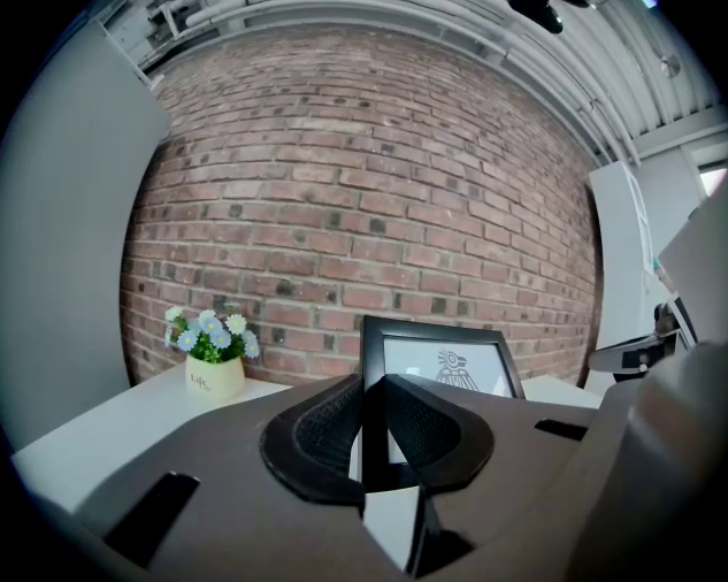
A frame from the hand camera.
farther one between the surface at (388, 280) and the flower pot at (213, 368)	The surface at (388, 280).
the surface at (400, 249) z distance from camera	16.2 in.
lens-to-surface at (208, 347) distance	9.3 in.
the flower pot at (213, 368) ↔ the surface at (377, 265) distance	15.8 in.
